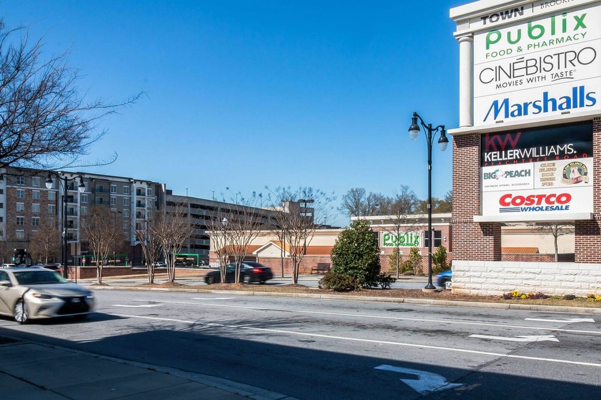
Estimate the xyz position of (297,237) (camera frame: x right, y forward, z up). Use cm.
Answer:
(-18, 3011, -214)

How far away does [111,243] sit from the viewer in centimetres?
4262

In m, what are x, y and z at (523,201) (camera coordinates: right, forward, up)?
(8.22, 19.56, -0.04)

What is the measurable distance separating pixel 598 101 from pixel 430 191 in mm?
7214

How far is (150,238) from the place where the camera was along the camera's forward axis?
3497 centimetres

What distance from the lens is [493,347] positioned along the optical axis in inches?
408

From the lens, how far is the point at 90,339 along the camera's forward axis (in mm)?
12180

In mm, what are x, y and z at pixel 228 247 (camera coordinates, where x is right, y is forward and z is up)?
(-4465, 32969, -2938)

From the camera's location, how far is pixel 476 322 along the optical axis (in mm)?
14016

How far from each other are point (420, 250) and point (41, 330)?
138ft

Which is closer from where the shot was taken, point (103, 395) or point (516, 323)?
point (103, 395)

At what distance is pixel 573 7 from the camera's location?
18766mm

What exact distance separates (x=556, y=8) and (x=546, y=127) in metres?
4.27

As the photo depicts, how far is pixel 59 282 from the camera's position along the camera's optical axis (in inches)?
599

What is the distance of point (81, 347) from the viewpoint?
36.5 feet

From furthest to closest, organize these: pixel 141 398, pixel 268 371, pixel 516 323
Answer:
pixel 516 323
pixel 268 371
pixel 141 398

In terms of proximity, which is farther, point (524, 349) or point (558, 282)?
point (558, 282)

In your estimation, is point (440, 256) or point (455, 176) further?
point (440, 256)

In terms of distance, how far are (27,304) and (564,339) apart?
1312 centimetres

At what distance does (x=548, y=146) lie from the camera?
1917 centimetres

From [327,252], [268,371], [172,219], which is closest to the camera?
[268,371]

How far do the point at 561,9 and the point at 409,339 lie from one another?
14206 millimetres

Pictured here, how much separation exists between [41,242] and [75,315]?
192 ft
